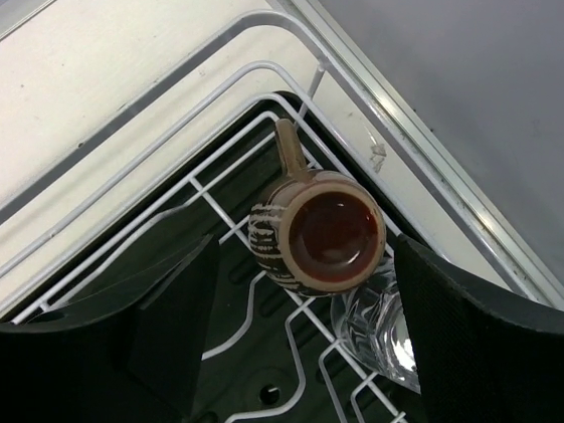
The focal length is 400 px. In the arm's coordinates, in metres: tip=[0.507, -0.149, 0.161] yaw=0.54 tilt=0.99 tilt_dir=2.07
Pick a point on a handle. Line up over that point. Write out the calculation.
Handle: at (290, 147)
Spot straight below the gripper: (303, 235)
Gap right in the image ≈ -0.005 m
Gap up in the image ≈ 0.042 m
Image right, in the arm's axes = (cos(yaw), sin(yaw)) = (cos(0.54), sin(0.54)) = (0.858, 0.514)
Image up, in the arm's axes = (-sin(yaw), cos(yaw)) = (-0.514, 0.858)
Move = gap right × image right + gap up × image up = -0.005 × (0.858, 0.514) + 0.042 × (-0.514, 0.858) = (-0.026, 0.033) m
Goal = tip + move = (0.507, -0.149) + (-0.026, 0.033) = (0.481, -0.116) m
Length of the move = √((-0.026)² + 0.033²) = 0.042 m
Lined up already (within 0.02 m)? 0.042 ≥ 0.02, so no
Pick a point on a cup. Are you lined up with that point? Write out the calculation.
Cup: at (316, 224)
Spot straight below the gripper: (303, 235)
Gap right in the image ≈ 0.005 m
Gap up in the image ≈ 0.004 m
Image right, in the arm's axes = (cos(yaw), sin(yaw)) = (cos(0.54), sin(0.54)) = (0.858, 0.514)
Image up, in the arm's axes = (-sin(yaw), cos(yaw)) = (-0.514, 0.858)
Move = gap right × image right + gap up × image up = 0.005 × (0.858, 0.514) + 0.004 × (-0.514, 0.858) = (0.002, 0.006) m
Goal = tip + move = (0.507, -0.149) + (0.002, 0.006) = (0.509, -0.143) m
Length of the move = √(0.002² + 0.006²) = 0.006 m
Lined up (within 0.02 m)? 0.006 < 0.02, so yes
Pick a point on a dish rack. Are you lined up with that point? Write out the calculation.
Dish rack: at (191, 184)
Spot straight below the gripper: (303, 235)
Gap right in the image ≈ -0.069 m
Gap up in the image ≈ 0.032 m
Image right, in the arm's axes = (cos(yaw), sin(yaw)) = (cos(0.54), sin(0.54)) = (0.858, 0.514)
Image up, in the arm's axes = (-sin(yaw), cos(yaw)) = (-0.514, 0.858)
Move = gap right × image right + gap up × image up = -0.069 × (0.858, 0.514) + 0.032 × (-0.514, 0.858) = (-0.076, -0.008) m
Goal = tip + move = (0.507, -0.149) + (-0.076, -0.008) = (0.431, -0.157) m
Length of the move = √((-0.076)² + (-0.008)²) = 0.076 m
Lined up (within 0.02 m)? 0.076 ≥ 0.02, so no
